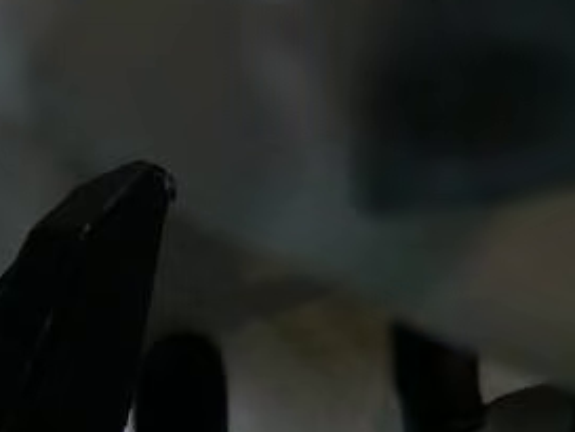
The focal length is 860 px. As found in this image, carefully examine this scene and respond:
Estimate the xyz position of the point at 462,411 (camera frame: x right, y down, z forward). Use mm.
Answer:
(133, 147, 664)

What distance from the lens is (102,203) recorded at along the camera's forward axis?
0.098m

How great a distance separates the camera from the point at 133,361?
104 mm

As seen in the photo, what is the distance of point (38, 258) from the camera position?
0.291ft

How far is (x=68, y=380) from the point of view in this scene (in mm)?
85

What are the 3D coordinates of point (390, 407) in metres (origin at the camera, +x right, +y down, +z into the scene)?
(0.079, 0.144, 0.671)

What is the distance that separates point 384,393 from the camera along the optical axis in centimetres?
67.1

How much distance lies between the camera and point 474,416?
65.9cm

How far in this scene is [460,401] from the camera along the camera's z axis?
66.7cm

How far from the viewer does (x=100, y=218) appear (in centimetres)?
9.4

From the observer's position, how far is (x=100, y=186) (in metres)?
0.104
